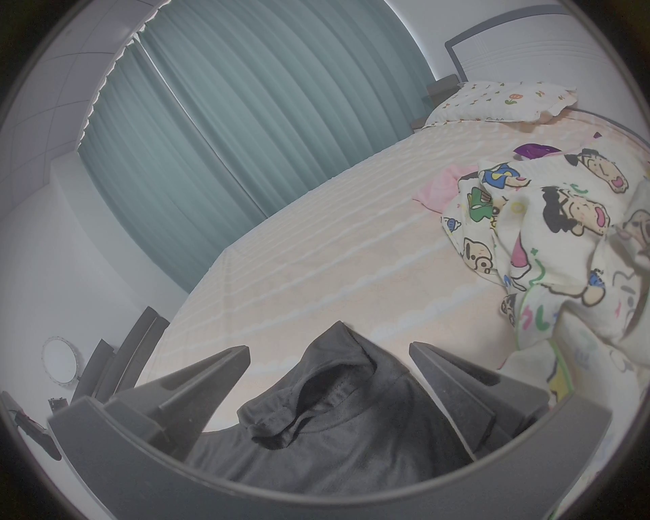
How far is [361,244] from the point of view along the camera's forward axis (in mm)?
291

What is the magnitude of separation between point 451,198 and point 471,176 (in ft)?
0.181

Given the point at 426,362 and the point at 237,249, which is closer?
the point at 426,362

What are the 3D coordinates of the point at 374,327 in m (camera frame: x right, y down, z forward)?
(0.050, 0.068, 0.168)

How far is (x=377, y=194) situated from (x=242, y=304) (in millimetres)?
414

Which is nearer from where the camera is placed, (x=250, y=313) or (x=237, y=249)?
(x=250, y=313)

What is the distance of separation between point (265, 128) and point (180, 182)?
972 mm

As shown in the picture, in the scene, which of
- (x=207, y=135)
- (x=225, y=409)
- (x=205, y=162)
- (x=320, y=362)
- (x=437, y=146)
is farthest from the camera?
(x=205, y=162)

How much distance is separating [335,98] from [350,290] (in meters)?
1.351

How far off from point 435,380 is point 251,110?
1541 millimetres

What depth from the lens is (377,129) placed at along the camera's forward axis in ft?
3.491

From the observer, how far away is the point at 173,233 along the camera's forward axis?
1574 mm

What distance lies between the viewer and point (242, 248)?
0.836 m

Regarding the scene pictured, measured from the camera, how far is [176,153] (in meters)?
1.092

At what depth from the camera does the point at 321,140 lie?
110.8cm

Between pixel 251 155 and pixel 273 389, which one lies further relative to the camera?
pixel 251 155

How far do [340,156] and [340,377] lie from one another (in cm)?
136.0

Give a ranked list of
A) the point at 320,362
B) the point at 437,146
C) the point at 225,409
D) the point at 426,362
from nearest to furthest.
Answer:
the point at 426,362 < the point at 320,362 < the point at 225,409 < the point at 437,146

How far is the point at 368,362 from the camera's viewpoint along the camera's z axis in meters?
0.123

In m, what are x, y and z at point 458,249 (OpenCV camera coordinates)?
(0.147, -0.012, 0.164)

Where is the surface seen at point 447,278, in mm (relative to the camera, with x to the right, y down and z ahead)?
(124, 19, 156)

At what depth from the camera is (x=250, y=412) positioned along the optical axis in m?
0.131

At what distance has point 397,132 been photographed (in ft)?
3.555
